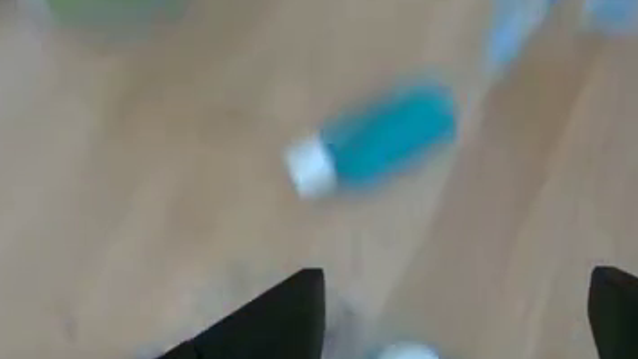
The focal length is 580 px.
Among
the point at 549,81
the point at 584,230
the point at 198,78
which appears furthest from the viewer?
the point at 198,78

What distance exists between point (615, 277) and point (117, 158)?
0.278 meters

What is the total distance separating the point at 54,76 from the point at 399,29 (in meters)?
0.195

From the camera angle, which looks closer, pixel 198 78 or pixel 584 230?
pixel 584 230

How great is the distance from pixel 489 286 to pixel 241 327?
0.217m

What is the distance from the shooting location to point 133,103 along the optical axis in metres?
0.335

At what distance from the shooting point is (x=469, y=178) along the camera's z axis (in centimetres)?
29.6

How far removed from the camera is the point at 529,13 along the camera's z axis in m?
0.329

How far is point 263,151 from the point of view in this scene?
1.033 feet

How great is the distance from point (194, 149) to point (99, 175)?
0.050m

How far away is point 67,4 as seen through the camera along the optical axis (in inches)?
13.13

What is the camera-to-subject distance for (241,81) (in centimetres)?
33.2

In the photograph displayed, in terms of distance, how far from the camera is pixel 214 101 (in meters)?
0.330

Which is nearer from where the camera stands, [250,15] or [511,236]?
[511,236]

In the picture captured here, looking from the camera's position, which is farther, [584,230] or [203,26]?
[203,26]

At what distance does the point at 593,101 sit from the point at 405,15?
0.389 feet

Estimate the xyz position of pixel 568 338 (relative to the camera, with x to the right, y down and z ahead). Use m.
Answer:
(0.118, 0.075, 0.260)

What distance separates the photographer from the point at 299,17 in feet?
1.131

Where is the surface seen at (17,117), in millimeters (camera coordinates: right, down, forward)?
(-161, -33, 339)

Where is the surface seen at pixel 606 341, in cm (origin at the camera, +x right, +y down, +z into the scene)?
(4.9, 2.8, 9.2)

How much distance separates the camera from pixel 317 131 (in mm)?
315

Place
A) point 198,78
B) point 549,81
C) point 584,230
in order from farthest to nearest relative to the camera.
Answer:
point 198,78, point 549,81, point 584,230

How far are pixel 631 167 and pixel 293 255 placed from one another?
18.1 cm
